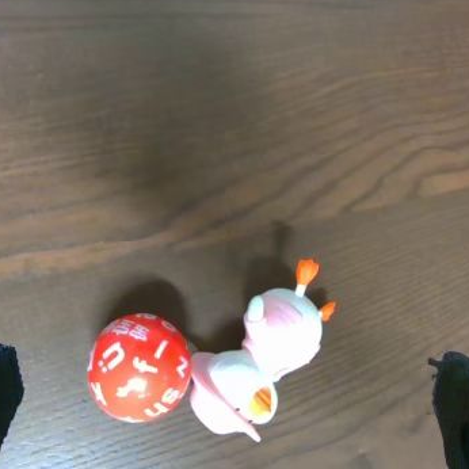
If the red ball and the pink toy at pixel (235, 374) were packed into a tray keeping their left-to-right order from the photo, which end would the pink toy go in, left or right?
right

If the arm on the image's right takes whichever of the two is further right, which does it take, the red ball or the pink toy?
the pink toy

